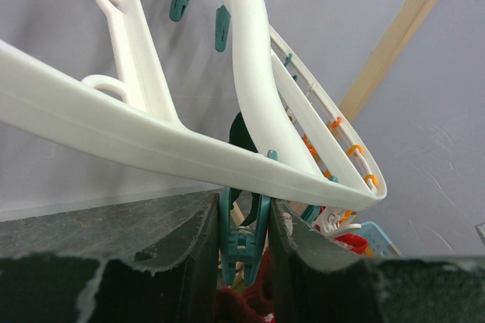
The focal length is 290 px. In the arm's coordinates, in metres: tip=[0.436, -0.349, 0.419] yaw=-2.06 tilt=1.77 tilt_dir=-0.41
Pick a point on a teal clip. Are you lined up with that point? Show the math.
Teal clip: pixel (242, 245)
Where the gripper would land, going straight down: (244, 198)
Gap right in the image ≈ 0.001 m
Gap up in the image ≈ -0.025 m
Image right, in the arm's axes = (cos(yaw), sin(yaw)) = (cos(-2.06), sin(-2.06)) = (-0.470, -0.883)
Image up, in the arm's axes = (-sin(yaw), cos(yaw)) = (0.883, -0.470)
Move = gap right · image right + gap up · image up = 0.001 · (-0.470, -0.883) + (-0.025) · (0.883, -0.470) = (-0.023, 0.011) m
Target = tip + move = (0.436, -0.349) + (-0.023, 0.011) = (0.413, -0.338) m
Length of the move = √((-0.023)² + 0.011²) = 0.025 m
Lined up (within 0.02 m)? 0.025 ≥ 0.02, so no
